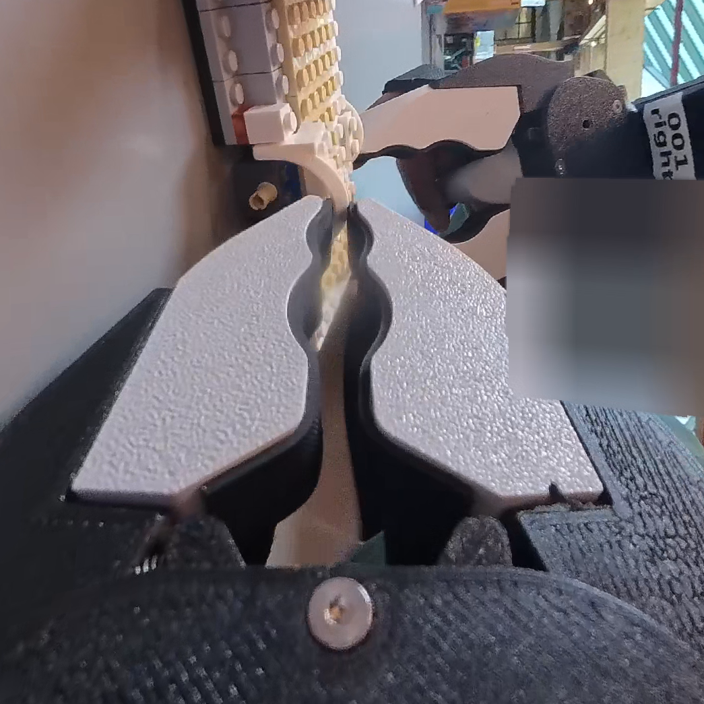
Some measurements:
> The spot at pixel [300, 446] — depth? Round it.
~3 inches
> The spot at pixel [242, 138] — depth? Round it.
~5 inches
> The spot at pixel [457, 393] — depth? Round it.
~3 inches
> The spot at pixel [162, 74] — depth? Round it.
~4 inches
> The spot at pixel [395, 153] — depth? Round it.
~8 inches
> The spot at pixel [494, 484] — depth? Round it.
~3 inches
